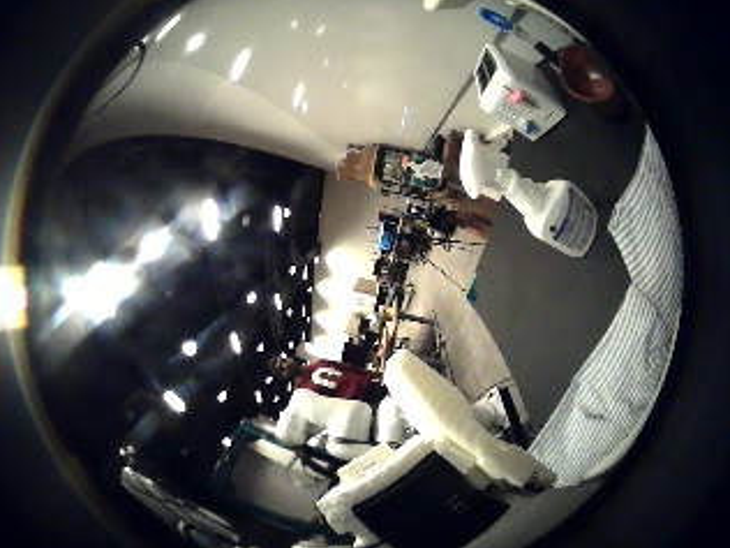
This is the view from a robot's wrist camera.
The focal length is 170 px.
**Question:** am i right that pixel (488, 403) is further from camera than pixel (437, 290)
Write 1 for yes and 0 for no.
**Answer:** 0

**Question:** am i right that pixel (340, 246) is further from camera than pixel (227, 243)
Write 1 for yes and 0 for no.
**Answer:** 1

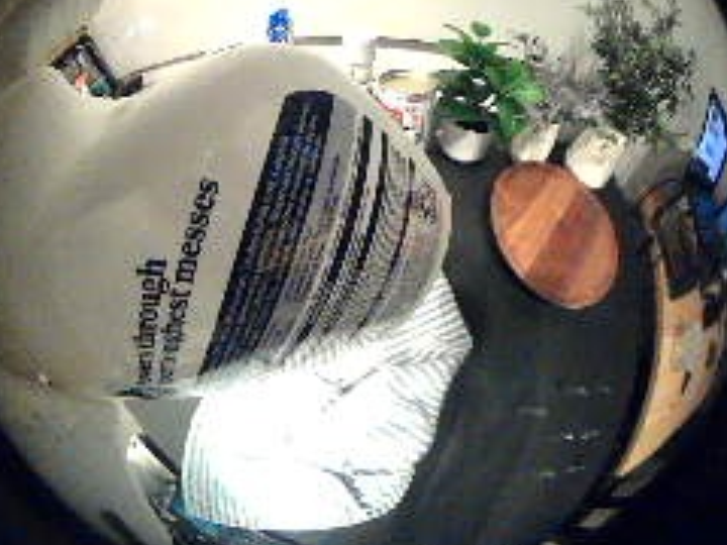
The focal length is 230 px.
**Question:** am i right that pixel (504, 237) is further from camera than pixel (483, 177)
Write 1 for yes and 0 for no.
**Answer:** 0

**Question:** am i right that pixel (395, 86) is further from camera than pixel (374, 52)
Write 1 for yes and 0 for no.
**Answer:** 0

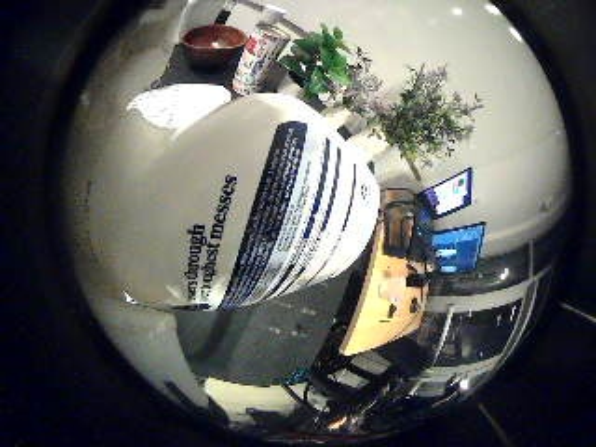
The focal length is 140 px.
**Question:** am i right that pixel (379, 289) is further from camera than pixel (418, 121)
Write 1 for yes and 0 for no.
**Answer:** 1

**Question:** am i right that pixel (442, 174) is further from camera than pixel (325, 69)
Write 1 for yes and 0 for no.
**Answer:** 1

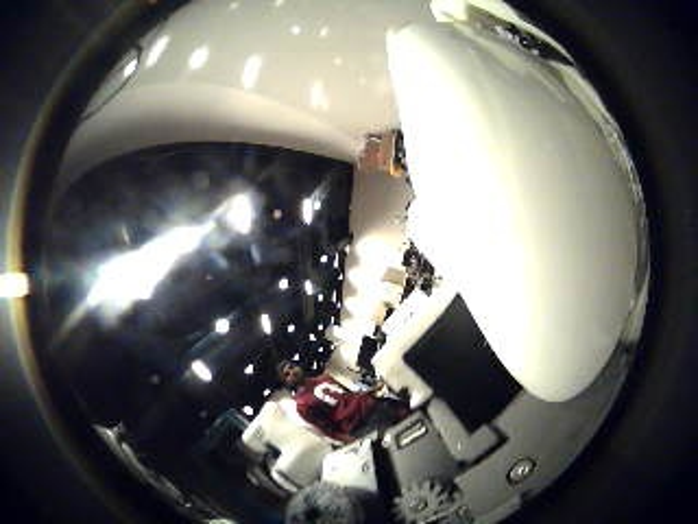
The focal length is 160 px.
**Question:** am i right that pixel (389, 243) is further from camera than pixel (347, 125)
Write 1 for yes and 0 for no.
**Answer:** 1

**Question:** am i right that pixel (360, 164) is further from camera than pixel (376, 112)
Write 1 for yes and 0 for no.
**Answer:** 1

